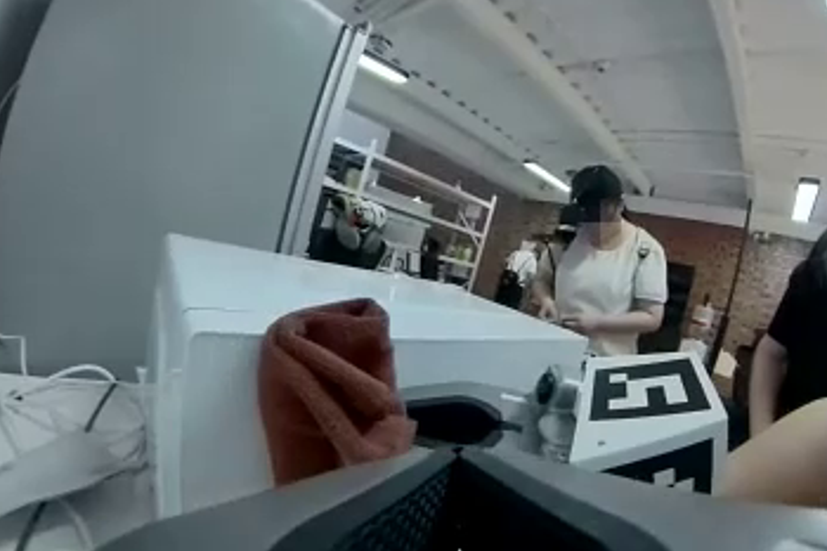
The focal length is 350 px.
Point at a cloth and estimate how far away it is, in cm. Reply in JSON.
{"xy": [327, 386], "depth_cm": 15.1}
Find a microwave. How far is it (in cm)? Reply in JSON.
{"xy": [213, 405], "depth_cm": 15.1}
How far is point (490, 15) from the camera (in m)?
2.208
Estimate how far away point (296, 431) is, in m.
0.151
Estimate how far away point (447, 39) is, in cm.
274.2
